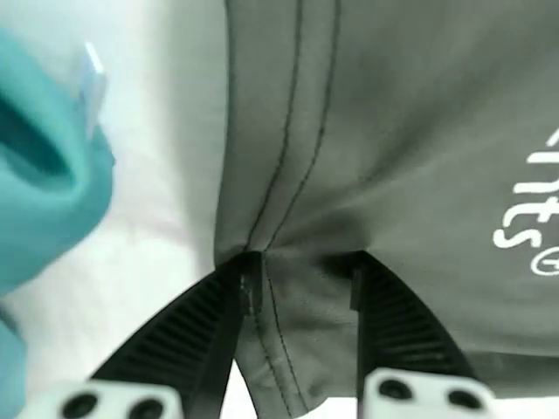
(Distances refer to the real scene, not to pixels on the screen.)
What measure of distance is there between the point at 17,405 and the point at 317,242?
0.426 feet

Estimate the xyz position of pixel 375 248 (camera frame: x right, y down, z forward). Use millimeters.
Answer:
(30, 12, 124)

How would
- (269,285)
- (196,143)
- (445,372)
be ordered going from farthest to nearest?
(269,285), (196,143), (445,372)

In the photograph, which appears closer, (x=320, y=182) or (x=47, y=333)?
(x=320, y=182)

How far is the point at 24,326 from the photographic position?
0.472ft

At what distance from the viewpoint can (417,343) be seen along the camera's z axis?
0.287 ft

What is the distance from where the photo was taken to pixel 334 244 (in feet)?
0.41

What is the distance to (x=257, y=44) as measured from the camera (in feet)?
0.29

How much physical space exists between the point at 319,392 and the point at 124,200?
114mm

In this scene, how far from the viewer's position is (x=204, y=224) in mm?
119

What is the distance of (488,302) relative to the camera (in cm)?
13.7

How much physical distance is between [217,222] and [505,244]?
0.09m

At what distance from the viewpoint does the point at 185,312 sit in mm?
99

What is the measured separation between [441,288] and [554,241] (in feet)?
0.12

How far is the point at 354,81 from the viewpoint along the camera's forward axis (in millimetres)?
95

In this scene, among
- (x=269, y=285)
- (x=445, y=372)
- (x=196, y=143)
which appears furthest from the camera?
(x=269, y=285)

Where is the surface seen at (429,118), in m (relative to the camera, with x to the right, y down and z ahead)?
(0.038, -0.023, 0.101)

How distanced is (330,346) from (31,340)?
0.372 ft

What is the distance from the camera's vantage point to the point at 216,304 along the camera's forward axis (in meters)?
0.10

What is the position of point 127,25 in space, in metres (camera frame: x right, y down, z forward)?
(-0.033, -0.040, 0.085)

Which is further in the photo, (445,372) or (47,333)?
(47,333)

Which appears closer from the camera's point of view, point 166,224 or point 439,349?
point 439,349

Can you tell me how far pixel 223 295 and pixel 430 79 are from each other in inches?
2.97
